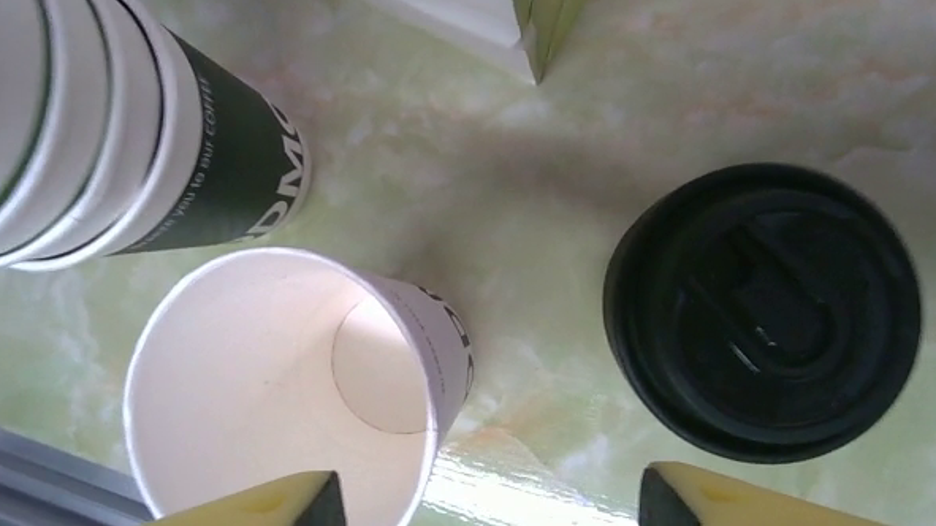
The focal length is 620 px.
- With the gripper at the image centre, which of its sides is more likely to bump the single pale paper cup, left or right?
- Left
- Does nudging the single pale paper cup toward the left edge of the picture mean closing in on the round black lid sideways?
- No
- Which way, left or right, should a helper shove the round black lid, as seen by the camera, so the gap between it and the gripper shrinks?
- Left
